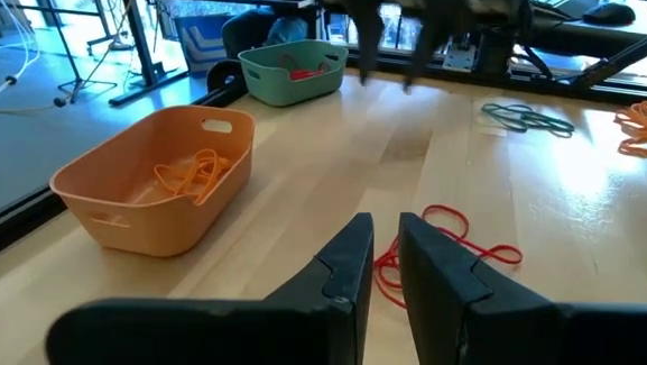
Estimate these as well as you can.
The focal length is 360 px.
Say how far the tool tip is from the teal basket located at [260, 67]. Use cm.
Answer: 42.6 centimetres
